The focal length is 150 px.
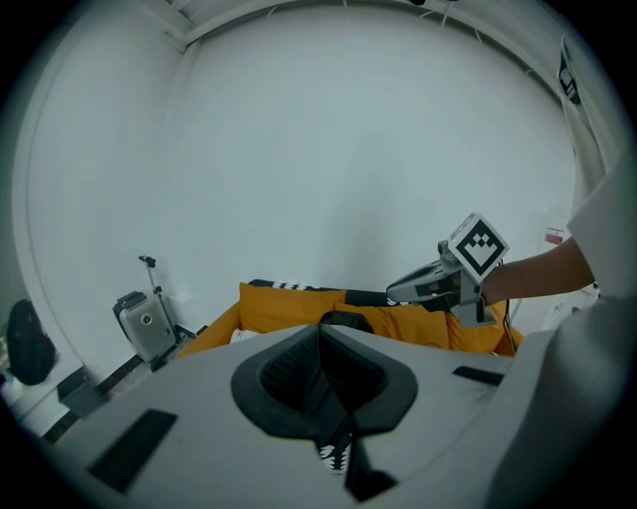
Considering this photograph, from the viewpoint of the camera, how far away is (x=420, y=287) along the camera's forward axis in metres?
0.209

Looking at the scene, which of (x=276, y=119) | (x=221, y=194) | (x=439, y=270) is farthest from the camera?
(x=221, y=194)

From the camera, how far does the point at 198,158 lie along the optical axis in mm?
791

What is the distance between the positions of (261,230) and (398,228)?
0.799 m

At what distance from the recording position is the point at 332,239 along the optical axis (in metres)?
0.837

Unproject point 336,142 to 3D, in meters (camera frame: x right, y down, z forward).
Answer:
(0.092, -0.599, 0.706)

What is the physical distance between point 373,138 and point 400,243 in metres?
0.604

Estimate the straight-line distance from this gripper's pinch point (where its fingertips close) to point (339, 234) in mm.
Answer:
740

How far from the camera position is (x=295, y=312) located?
695mm

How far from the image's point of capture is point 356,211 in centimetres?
78.7

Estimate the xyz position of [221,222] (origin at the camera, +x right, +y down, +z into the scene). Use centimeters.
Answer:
(-65.2, -20.6, 88.7)

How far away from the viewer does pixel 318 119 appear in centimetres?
68.0

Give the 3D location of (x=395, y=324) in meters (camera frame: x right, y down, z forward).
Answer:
(0.360, 0.341, 0.633)

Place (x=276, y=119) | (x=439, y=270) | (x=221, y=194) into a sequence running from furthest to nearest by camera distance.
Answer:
(x=221, y=194)
(x=276, y=119)
(x=439, y=270)

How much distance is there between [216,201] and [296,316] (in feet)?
2.889

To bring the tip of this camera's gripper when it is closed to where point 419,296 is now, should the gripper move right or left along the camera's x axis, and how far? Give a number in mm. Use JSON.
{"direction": "right", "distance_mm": 152}

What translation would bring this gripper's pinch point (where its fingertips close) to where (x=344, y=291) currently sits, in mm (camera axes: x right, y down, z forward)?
(131, 163, 709)

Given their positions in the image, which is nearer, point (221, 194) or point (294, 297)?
point (294, 297)

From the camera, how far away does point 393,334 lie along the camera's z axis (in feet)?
1.996

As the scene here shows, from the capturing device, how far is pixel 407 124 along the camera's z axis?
62.9cm

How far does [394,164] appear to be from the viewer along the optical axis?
70.2cm

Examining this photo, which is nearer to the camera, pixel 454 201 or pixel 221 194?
pixel 454 201

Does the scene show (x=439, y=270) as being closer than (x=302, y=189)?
Yes

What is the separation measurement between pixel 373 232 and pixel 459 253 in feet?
2.175

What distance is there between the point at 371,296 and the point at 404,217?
0.495 metres

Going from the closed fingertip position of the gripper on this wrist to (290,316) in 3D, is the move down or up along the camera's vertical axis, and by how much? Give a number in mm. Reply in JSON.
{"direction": "down", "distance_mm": 254}

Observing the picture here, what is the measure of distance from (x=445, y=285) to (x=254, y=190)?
95.3 cm
